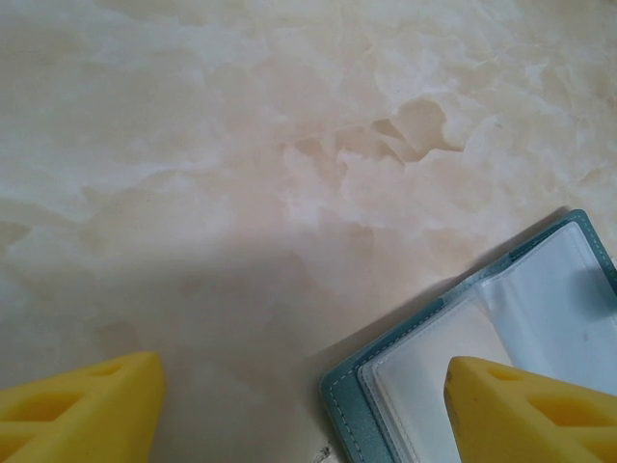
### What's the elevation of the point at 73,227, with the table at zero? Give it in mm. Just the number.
0

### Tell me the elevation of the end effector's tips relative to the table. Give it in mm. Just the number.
25

